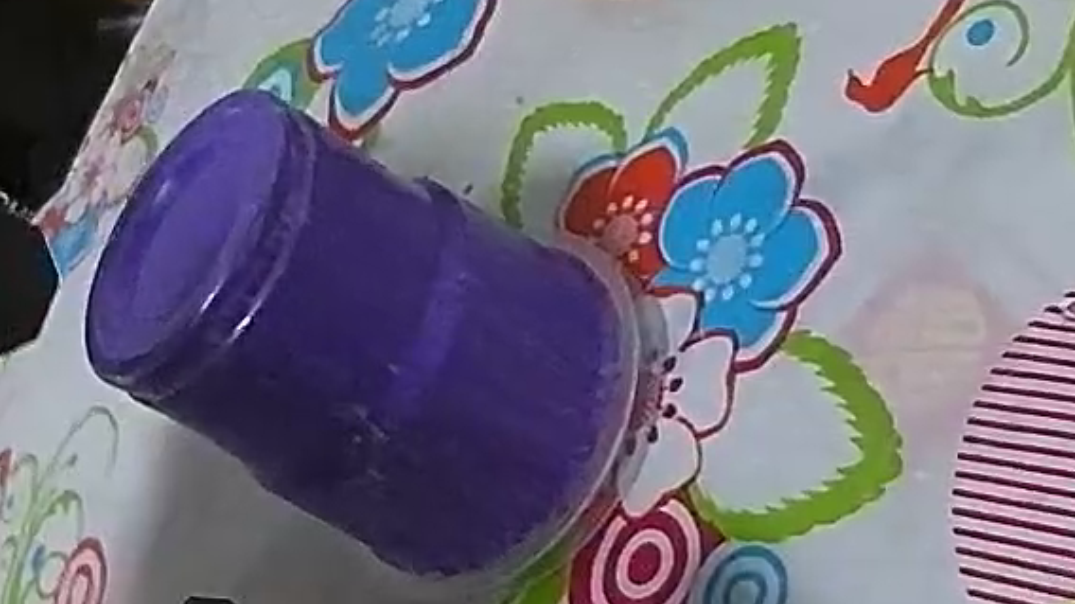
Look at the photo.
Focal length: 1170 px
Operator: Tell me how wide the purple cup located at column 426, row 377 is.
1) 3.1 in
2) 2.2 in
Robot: 2) 2.2 in
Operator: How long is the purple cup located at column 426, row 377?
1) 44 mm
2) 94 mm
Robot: 2) 94 mm
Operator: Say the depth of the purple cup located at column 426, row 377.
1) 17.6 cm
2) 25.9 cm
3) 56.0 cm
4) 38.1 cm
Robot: 1) 17.6 cm
